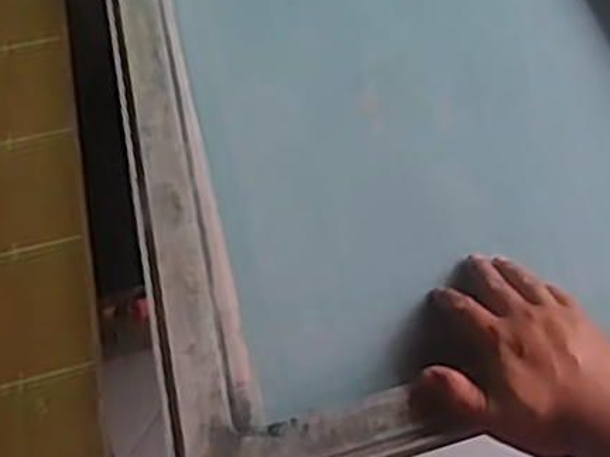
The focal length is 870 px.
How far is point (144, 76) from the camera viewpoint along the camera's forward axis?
2.306ft

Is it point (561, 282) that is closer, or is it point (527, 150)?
point (561, 282)

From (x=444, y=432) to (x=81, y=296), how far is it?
27.3cm

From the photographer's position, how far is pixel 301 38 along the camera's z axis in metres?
0.746

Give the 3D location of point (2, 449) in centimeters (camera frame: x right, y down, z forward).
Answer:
(-18.5, 13.6, 59.6)

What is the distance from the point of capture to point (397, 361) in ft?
1.975

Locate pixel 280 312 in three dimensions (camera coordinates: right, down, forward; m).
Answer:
(-0.015, 0.058, 0.632)

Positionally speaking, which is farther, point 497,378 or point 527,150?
point 527,150

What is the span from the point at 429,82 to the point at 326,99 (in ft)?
0.282

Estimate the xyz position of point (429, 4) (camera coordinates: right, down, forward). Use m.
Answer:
(0.109, -0.196, 0.744)

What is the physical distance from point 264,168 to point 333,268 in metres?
0.104

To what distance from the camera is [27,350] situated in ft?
2.074

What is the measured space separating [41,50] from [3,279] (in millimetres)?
219

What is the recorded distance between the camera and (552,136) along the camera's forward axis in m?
0.674

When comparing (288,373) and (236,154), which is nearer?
(288,373)

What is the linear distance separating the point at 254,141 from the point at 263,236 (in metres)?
0.085

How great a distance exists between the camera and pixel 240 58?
742mm

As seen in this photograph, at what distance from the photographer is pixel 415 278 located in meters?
0.632

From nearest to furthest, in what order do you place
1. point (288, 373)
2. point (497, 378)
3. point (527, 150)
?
point (497, 378) → point (288, 373) → point (527, 150)

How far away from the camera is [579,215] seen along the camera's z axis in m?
0.642

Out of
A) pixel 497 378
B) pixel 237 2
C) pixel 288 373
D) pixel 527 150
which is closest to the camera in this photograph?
pixel 497 378

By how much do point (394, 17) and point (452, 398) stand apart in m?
0.351

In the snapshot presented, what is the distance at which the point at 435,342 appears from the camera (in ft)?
1.933
